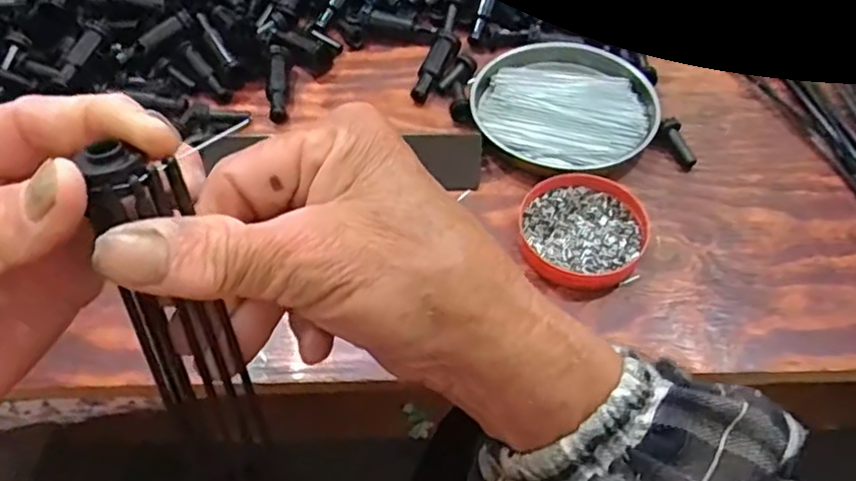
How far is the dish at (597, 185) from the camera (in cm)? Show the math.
Opposite edges: (517, 233), (650, 233)
Actual span ≈ 8.5 cm
Apparent span = 650 − 517 = 133 px
Focal length ≈ 650 px
Distance from the camera = focal length × actual span ÷ apparent span = 650 × 8.5 ÷ 133 = 41.5 cm
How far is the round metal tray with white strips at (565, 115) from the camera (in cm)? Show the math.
Opposite edges: (470, 107), (661, 107)
Actual span ≈ 14.4 cm
Apparent span = 661 − 470 = 191 px
Distance from the camera = focal length × actual span ÷ apparent span = 650 × 14.4 ÷ 191 = 49.0 cm
